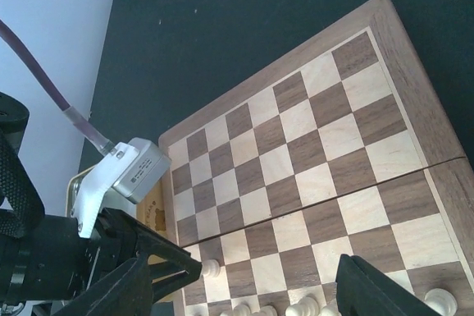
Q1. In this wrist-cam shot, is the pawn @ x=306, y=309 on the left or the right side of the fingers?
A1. right

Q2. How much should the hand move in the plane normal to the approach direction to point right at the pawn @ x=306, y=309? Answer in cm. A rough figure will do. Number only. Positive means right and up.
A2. 5, -13

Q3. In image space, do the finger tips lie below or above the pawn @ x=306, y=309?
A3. above

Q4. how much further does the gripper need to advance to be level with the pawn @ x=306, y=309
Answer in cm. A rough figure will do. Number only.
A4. 9

